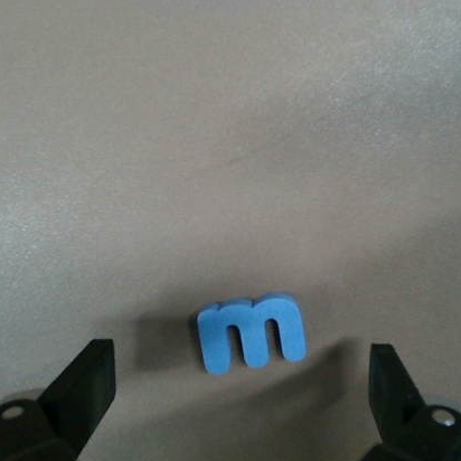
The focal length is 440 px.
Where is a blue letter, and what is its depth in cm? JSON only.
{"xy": [242, 313], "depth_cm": 15.2}
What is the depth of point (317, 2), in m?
0.15
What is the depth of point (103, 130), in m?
0.15
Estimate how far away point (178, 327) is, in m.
0.16
